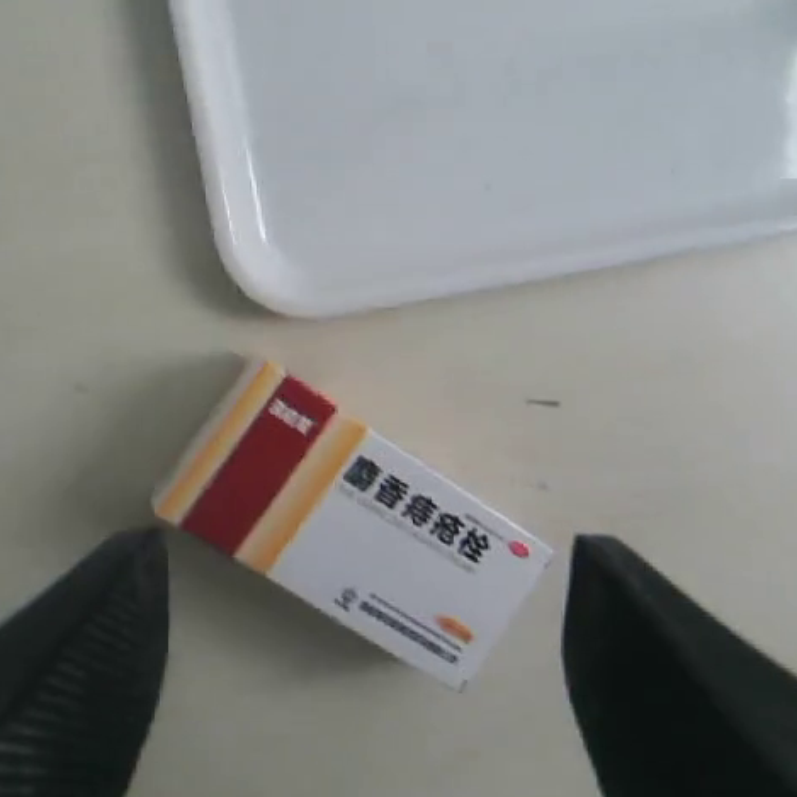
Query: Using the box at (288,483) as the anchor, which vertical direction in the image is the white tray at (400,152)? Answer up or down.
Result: Up
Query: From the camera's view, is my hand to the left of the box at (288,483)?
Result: No
